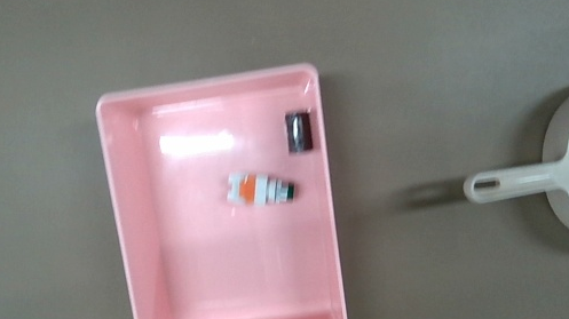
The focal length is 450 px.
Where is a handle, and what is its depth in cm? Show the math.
Location: (494, 185)
Endpoints: (464, 190), (553, 177)
Size in the image = sqrt((553 - 464)**2 + (190 - 177)**2) = 90 px
Actual size ~ 10.8 cm
Depth = focal length * actual size / size in the image = 450 * 10.8 / 90 = 54.0 cm
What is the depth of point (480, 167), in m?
0.567
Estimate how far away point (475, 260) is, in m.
0.578
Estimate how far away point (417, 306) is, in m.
0.586
